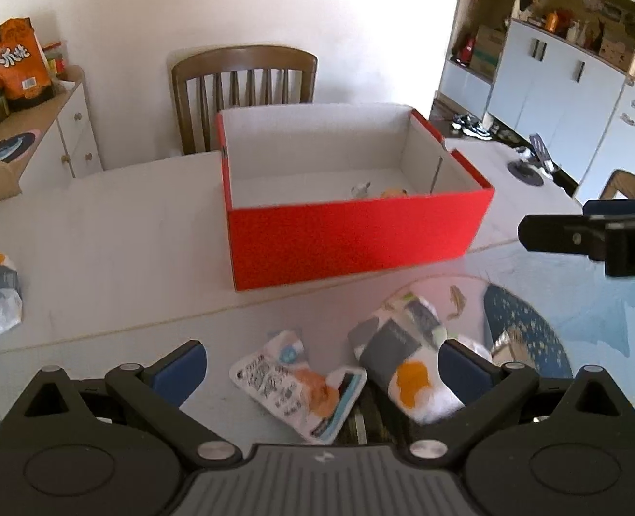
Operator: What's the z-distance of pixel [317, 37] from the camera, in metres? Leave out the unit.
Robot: 0.906
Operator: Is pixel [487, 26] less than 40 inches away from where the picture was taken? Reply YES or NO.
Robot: NO
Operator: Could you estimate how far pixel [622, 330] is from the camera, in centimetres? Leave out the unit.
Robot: 33.5
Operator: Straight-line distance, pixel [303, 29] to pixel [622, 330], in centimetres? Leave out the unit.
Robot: 102.6
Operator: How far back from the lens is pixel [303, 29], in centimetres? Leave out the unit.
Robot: 88.4
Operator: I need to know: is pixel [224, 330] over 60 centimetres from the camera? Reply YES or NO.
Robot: NO
